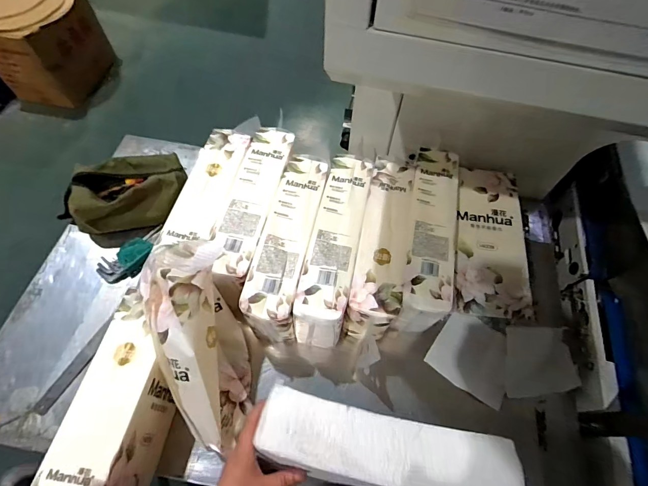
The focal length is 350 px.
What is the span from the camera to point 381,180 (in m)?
0.704

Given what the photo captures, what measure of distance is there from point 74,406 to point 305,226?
0.431 metres

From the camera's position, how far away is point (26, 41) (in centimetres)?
179.2

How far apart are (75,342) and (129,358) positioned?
24.8 centimetres

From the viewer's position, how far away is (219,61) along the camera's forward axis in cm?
235.0

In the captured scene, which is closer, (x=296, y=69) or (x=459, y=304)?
(x=459, y=304)

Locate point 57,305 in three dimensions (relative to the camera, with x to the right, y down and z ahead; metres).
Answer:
(-0.537, 0.127, 0.717)

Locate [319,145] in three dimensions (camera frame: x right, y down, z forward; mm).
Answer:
(-23, -628, 2253)

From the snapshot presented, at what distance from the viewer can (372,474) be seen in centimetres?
43.2

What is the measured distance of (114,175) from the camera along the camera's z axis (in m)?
0.812

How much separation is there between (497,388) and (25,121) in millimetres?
2587

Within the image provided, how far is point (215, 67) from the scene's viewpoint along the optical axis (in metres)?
2.351

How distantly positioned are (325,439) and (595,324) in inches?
24.62

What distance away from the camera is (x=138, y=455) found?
0.504 meters

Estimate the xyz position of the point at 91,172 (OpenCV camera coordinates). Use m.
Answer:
(-0.503, -0.153, 0.773)

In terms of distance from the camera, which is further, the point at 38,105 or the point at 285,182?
the point at 38,105

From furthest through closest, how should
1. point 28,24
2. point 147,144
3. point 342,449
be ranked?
point 28,24 > point 147,144 > point 342,449

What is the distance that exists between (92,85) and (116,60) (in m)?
0.239

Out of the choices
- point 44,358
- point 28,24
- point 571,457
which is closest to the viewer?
point 571,457

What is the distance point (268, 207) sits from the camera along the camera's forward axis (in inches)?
26.16

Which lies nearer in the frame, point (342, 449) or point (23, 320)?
point (342, 449)

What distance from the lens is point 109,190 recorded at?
817 millimetres

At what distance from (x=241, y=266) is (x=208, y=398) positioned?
211 mm
